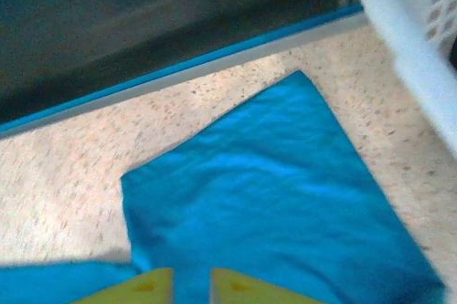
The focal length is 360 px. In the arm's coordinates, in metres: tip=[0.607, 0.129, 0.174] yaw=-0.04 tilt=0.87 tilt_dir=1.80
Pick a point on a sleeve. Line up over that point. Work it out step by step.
Sleeve: at (259, 195)
Spot straight below the gripper: (265, 287)
Gap right in the image ≈ 0.002 m
Gap up in the image ≈ 0.060 m
Image right, in the arm's axes = (cos(yaw), sin(yaw)) = (cos(-0.04), sin(-0.04)) = (0.999, -0.040)
Image up, in the arm's axes = (-sin(yaw), cos(yaw)) = (0.040, 0.999)
Move = gap right × image right + gap up × image up = 0.002 × (0.999, -0.040) + 0.060 × (0.040, 0.999) = (0.004, 0.060) m
New position = tip + move = (0.607, 0.129) + (0.004, 0.060) = (0.611, 0.189) m
Distance to move = √(0.004² + 0.060²) = 0.060 m
Lined up before the move (within 0.02 m)? 0.060 ≥ 0.02, so no
